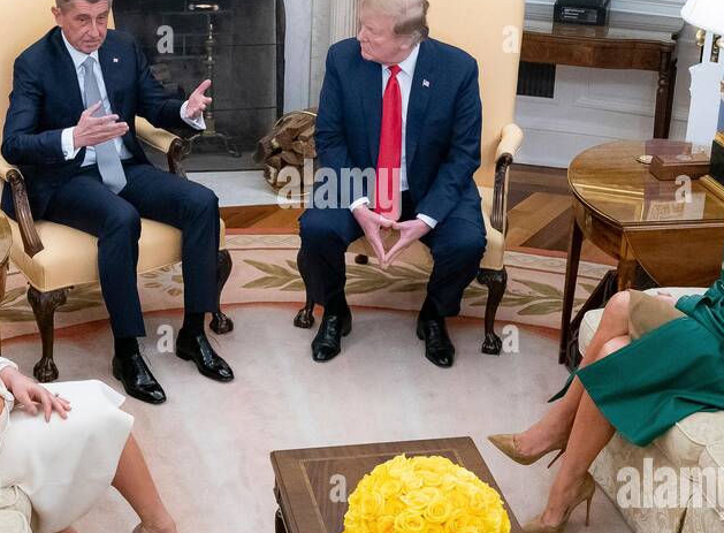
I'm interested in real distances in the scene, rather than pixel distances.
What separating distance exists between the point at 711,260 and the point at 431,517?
6.55 ft

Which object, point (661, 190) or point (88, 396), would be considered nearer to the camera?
point (88, 396)

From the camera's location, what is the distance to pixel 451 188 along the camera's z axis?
193 inches

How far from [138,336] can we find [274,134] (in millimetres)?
2028

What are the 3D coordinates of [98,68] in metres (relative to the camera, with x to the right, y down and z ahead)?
(-0.94, -0.70, 4.88)

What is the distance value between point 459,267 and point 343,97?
749 millimetres

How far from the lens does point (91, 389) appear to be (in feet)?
11.3

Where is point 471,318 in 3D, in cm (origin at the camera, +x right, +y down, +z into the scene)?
(42, 20, 534)

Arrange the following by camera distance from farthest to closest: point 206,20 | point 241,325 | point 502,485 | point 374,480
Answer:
point 206,20, point 241,325, point 502,485, point 374,480

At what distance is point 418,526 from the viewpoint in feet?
9.53

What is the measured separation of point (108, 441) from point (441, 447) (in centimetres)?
84

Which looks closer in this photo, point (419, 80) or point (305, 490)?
point (305, 490)

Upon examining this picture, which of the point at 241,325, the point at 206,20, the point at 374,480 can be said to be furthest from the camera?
the point at 206,20

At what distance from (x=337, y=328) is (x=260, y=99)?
2189 millimetres

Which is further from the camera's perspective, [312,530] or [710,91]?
[710,91]

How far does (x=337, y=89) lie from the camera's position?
196 inches

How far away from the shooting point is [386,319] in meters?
5.26

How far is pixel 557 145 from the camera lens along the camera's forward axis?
7.03 metres

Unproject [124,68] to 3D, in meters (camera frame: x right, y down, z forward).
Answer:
(-0.85, -0.71, 4.96)

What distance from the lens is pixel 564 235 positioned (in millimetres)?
6080

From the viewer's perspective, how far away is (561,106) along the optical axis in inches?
275

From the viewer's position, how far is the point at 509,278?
569 centimetres

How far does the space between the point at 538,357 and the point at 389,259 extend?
70 centimetres
